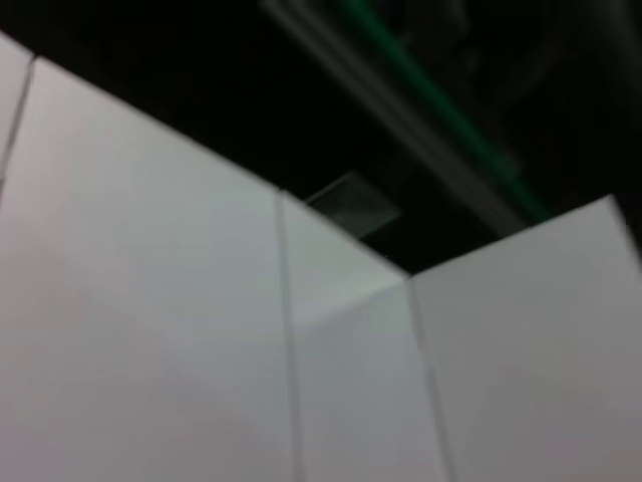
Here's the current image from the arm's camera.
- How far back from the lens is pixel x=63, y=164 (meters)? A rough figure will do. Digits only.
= 0.7
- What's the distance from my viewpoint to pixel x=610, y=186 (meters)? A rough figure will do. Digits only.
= 4.0
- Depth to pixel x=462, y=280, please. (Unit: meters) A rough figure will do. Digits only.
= 1.2
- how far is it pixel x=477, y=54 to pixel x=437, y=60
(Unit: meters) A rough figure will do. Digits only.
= 0.2
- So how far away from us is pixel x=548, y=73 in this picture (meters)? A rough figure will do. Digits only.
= 3.1
